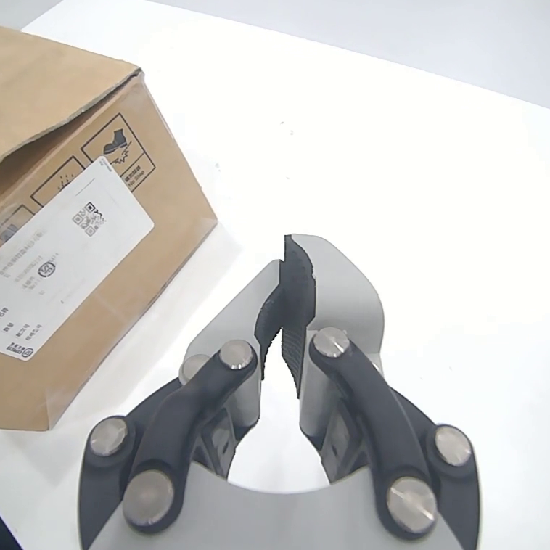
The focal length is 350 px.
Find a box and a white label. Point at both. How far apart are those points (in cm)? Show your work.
Box: pixel (41, 204), depth ~ 20.3 cm
White label: pixel (35, 282), depth ~ 22.0 cm
Gap in the image plane ~ 4.9 cm
Depth gap = 22.0 - 20.3 = 1.7 cm
Straight-line distance = sqrt(gap in the image plane**2 + depth gap**2) = sqrt(4.9**2 + 1.7**2) = 5.2 cm
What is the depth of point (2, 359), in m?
0.22
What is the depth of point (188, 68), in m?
0.48
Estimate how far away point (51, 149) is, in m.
0.20
